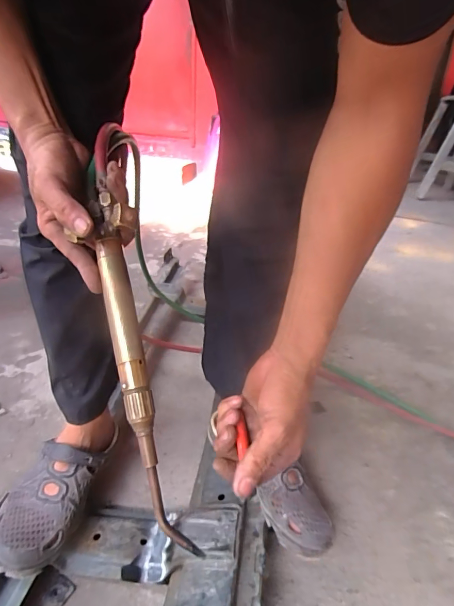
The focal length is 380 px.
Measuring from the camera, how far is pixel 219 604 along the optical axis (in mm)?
444

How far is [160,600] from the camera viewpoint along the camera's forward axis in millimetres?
511

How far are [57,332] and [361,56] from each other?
1.547ft

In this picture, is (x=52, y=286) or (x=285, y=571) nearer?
(x=52, y=286)

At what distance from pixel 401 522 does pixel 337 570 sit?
0.452 feet

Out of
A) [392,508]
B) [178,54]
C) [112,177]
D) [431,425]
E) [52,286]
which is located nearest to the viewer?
[112,177]

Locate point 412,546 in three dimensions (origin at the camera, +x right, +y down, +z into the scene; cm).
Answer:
(28.6, 37.5, 58.7)

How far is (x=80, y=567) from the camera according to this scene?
0.53m

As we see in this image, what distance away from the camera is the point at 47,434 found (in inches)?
29.30

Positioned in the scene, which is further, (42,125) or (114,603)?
(114,603)

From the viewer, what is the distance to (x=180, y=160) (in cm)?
248.6

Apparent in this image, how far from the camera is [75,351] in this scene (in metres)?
0.55

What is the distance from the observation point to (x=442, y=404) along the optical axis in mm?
871

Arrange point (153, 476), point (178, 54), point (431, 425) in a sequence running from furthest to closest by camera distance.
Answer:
point (178, 54) > point (431, 425) > point (153, 476)

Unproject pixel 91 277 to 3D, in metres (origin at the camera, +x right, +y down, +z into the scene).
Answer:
(-0.129, -0.024, 0.363)

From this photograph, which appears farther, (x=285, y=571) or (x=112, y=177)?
(x=285, y=571)

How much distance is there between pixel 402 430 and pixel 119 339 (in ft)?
2.29

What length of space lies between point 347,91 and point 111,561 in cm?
63.0

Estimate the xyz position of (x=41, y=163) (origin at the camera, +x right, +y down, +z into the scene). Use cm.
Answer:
(-17.3, -13.0, 35.5)

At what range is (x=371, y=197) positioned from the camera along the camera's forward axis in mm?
318

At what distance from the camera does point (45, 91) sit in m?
0.38

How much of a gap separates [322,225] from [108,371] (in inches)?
16.31

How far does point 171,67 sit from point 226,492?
2.51m
